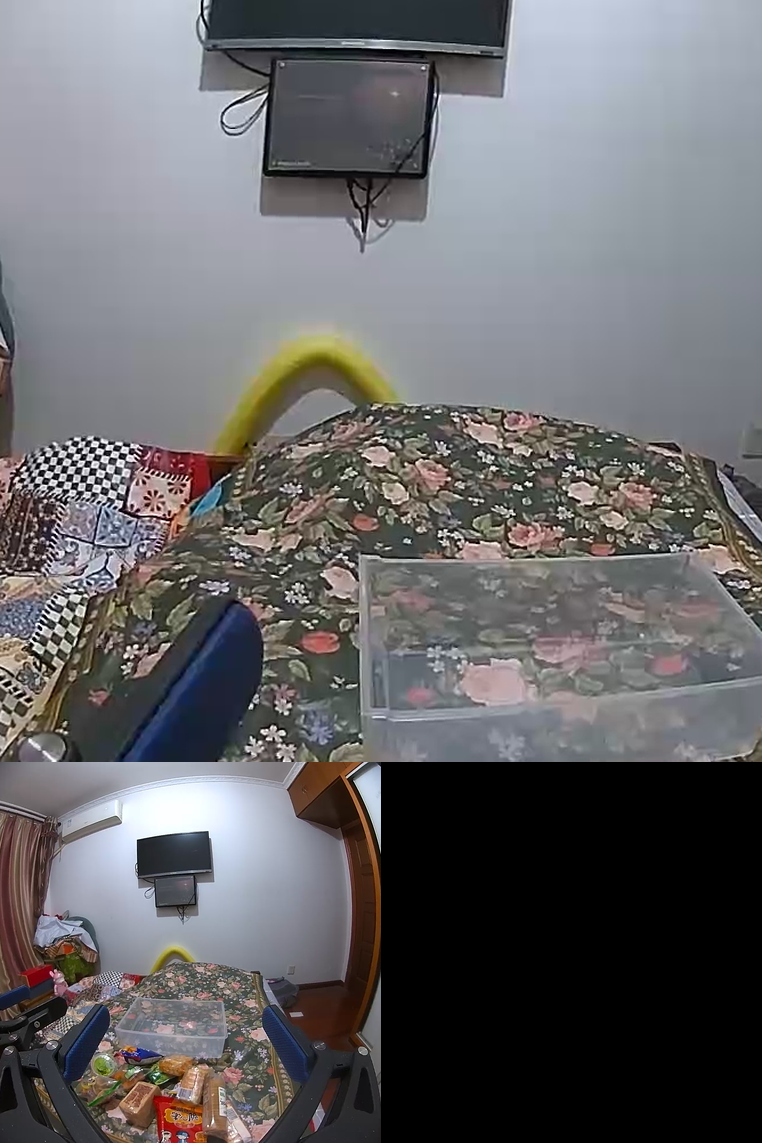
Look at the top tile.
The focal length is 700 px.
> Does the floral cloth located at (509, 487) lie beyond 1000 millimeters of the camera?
no
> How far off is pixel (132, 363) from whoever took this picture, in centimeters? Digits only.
178.7
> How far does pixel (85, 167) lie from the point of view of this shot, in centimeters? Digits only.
166.0
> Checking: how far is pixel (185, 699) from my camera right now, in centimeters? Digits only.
9.3
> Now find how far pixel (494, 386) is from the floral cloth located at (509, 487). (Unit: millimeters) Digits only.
988
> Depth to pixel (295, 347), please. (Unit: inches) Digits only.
70.4
